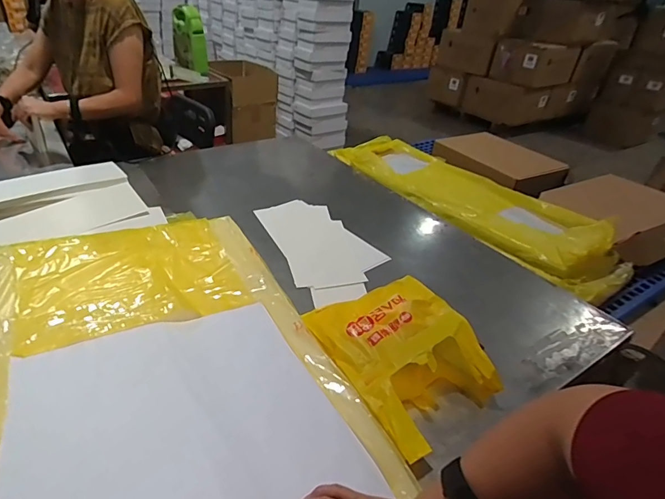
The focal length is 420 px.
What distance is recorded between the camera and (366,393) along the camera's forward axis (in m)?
0.59

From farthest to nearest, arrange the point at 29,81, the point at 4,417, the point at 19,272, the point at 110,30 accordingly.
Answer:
1. the point at 29,81
2. the point at 110,30
3. the point at 19,272
4. the point at 4,417

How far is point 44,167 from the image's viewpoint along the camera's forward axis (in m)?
1.30

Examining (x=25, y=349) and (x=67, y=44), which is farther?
(x=67, y=44)

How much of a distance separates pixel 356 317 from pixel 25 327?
1.658 feet

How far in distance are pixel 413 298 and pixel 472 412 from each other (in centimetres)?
18.7

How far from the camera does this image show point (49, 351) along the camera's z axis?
54.7 cm

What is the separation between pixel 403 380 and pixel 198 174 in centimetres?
96.1

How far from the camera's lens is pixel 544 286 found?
0.95m

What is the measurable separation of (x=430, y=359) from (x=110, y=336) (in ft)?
1.52

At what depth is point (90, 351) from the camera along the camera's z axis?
557 mm

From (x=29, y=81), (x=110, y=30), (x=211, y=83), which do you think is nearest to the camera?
(x=110, y=30)

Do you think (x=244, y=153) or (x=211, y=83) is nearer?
(x=244, y=153)

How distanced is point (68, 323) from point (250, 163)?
84.4cm

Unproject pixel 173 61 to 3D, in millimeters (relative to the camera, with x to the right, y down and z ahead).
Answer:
(-854, -1005, 2178)

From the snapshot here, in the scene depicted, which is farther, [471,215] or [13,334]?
[471,215]

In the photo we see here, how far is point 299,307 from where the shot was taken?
2.627 ft

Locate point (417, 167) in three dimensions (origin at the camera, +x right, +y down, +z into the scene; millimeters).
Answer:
(285, -279, 1457)

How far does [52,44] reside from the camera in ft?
4.48

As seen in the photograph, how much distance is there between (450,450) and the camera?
1.909 feet

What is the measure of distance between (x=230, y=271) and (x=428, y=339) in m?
0.37

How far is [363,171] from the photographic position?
1.40 metres

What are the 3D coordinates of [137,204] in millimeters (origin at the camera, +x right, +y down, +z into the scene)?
(-475, -109, 983)
